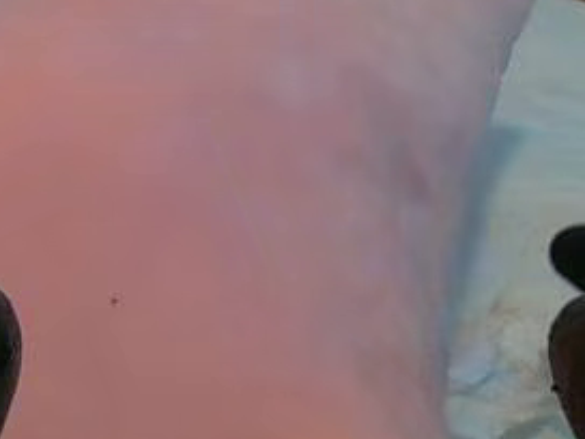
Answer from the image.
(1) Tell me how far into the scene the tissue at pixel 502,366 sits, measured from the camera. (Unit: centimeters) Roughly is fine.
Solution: 35 cm
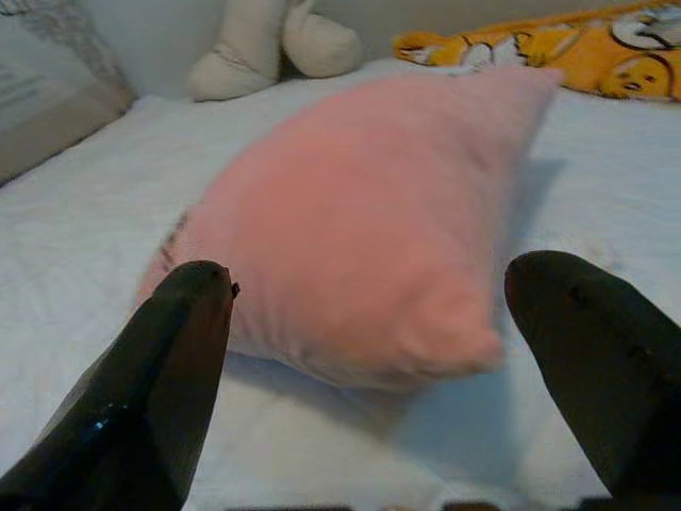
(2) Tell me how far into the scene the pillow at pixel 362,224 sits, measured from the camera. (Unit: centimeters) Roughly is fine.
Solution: 23 cm
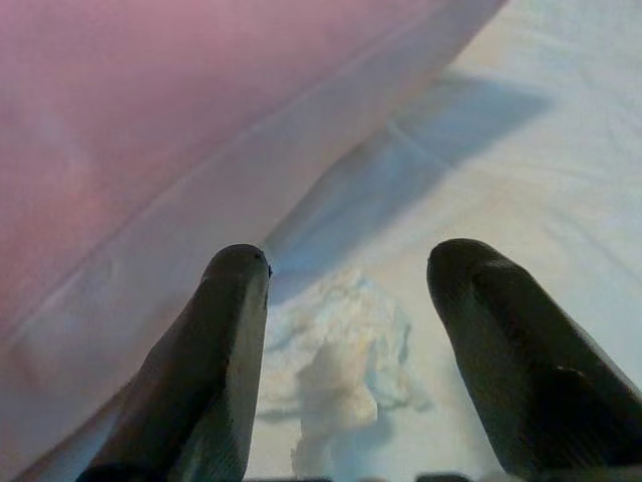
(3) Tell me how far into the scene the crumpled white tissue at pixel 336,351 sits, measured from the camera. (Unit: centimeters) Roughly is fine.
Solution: 17 cm
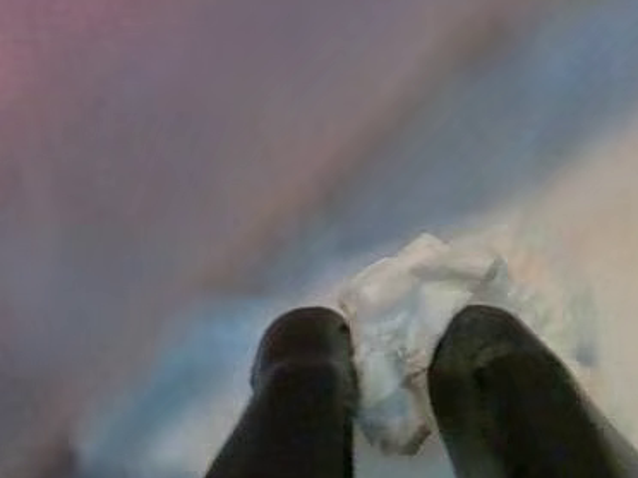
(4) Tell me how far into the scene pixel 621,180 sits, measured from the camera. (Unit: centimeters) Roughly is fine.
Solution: 18 cm
